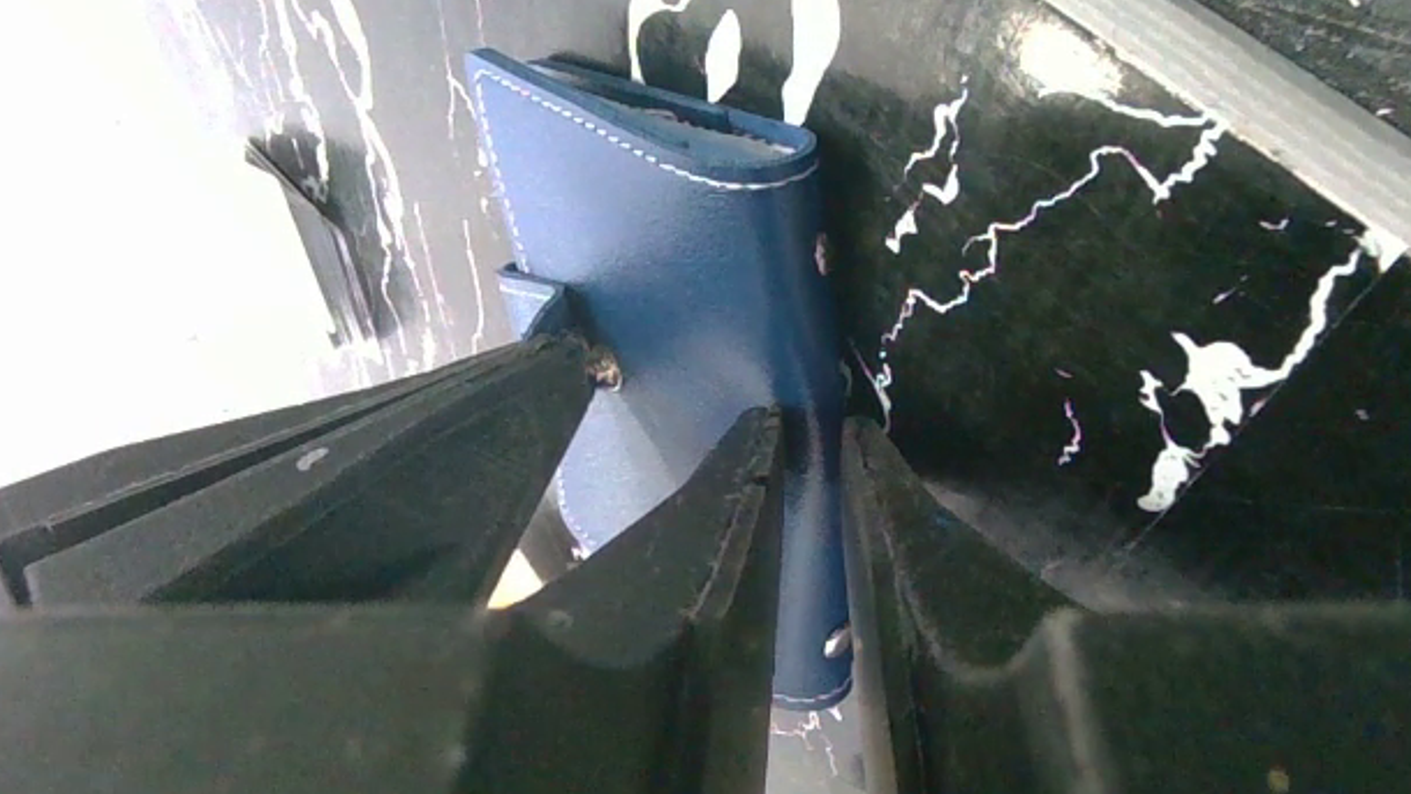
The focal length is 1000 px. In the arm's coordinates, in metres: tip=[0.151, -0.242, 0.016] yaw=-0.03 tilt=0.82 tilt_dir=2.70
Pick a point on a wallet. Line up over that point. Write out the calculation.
Wallet: at (658, 184)
Where the gripper would land: (841, 413)
Offset right in the picture ≈ -0.020 m
Offset up in the picture ≈ 0.037 m
Picture right, in the arm's axes = (cos(yaw), sin(yaw)) = (cos(-0.03), sin(-0.03)) = (1.000, -0.030)
Picture up, in the arm's axes = (-sin(yaw), cos(yaw)) = (0.030, 1.000)
Move = offset right × picture right + offset up × picture up = -0.020 × (1.000, -0.030) + 0.037 × (0.030, 1.000) = (-0.019, 0.038) m
Target = tip + move = (0.151, -0.242) + (-0.019, 0.038) = (0.132, -0.204) m
Length of the move = √((-0.019)² + 0.038²) = 0.042 m
Lined up before moving (within 0.02 m)? 0.042 ≥ 0.02, so no
